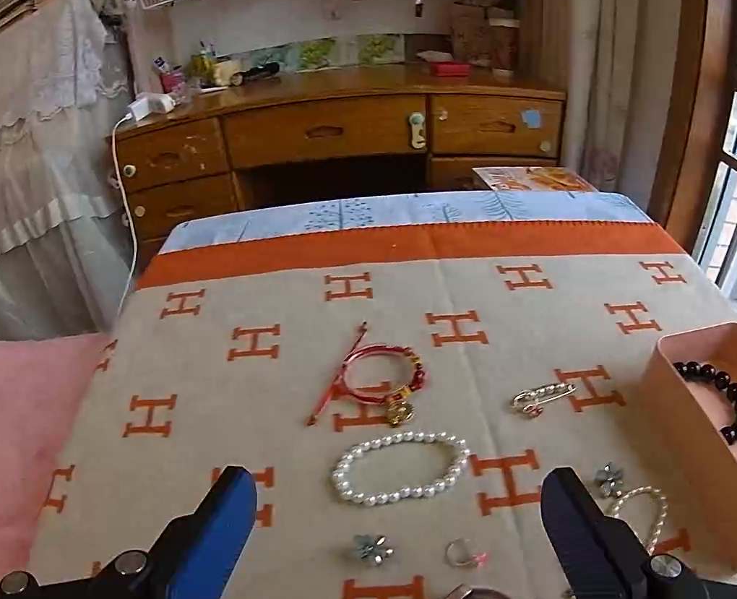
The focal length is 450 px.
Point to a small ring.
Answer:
(464, 553)

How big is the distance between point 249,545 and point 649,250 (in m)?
0.514

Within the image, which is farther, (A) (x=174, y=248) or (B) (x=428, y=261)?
(A) (x=174, y=248)

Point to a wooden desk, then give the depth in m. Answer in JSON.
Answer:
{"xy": [338, 136], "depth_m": 1.031}

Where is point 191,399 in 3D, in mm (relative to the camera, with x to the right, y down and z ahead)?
(-143, 76, 330)

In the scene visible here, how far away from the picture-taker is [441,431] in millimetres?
289

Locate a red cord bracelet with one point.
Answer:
[378,378]

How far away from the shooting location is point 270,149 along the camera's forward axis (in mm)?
1050

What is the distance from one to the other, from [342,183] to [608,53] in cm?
76.6

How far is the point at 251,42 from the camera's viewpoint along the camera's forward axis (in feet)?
4.325

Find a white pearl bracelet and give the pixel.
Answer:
(399,479)

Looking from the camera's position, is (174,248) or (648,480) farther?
(174,248)

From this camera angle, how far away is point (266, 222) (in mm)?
565

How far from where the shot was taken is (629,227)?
0.502 meters

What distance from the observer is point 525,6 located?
107.4cm

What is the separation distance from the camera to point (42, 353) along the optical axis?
61.0 cm

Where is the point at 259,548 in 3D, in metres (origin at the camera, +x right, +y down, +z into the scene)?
(-0.068, 0.146, 0.230)

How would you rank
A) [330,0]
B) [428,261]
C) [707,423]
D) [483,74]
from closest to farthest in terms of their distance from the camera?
[707,423], [428,261], [483,74], [330,0]

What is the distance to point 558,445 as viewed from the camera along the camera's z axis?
10.58 inches

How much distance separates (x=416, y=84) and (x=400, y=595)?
1.034 m

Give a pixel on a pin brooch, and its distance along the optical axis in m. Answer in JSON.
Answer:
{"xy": [544, 399], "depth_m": 0.301}

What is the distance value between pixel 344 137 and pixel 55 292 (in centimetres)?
97.9
